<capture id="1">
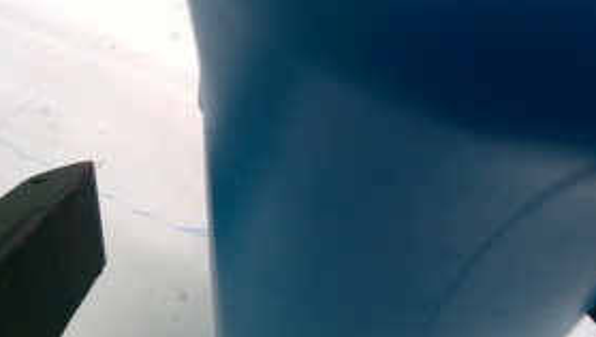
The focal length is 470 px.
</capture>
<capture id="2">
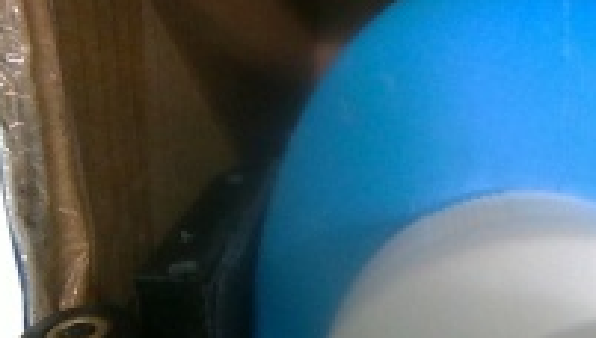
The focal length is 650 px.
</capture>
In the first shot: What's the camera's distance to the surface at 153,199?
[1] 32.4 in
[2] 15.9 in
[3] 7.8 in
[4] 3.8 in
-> 3
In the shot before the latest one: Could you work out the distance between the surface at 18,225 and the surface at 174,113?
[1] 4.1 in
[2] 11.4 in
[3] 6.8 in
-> 3
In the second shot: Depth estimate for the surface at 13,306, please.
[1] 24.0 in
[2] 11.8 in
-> 2
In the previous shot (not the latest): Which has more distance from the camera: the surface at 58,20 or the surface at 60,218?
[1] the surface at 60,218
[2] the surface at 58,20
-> 2
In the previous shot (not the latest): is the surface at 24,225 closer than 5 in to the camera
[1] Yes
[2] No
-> 1
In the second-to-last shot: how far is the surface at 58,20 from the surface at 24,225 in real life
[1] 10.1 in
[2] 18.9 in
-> 1
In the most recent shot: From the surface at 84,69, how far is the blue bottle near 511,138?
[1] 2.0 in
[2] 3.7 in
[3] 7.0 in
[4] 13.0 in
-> 1
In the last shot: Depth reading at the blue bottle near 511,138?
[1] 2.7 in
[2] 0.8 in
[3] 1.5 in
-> 1
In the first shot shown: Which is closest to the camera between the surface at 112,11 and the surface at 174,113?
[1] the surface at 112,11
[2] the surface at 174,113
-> 2
